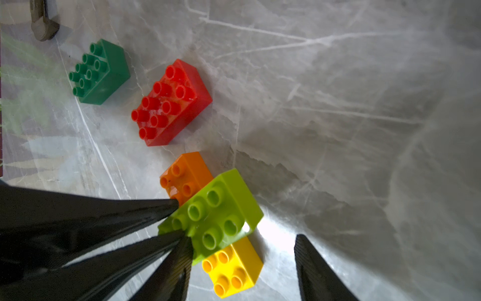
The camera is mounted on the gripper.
> From the viewpoint of the camera, is the dark green brick at pixel (100, 70) to the right or left of the orange brick at pixel (187, 169)?
left
> what move in the camera's directions, left/right, up/down and forward/back, gets the orange brick at pixel (187, 169) to where the lime green brick at pixel (221, 209) is? [mm] Positive means right and down and forward.
(28, 16, -33)
> As the camera sees it, how much left or right, up or down, and forward or back does the orange brick at pixel (187, 169) need to travel to get to the yellow brick at pixel (234, 274)? [mm] Use signs: + is right and down and forward.
(35, 62, -13)
> Judging by the image, which way, down or up, should the dark green brick at pixel (100, 70) go to reach the lime green brick at pixel (221, 209)?
down
> Moving forward 40 mm, would the gripper's fingertips stop short of the red brick at pixel (171, 101)?
Yes.
> If the gripper heads right from where it is now, is it moving toward the red brick at pixel (171, 101)?
No.
> So to get the dark green brick at pixel (100, 70) to the lime green brick at pixel (221, 209), are we moving it closer to the camera or farther from the camera?
closer
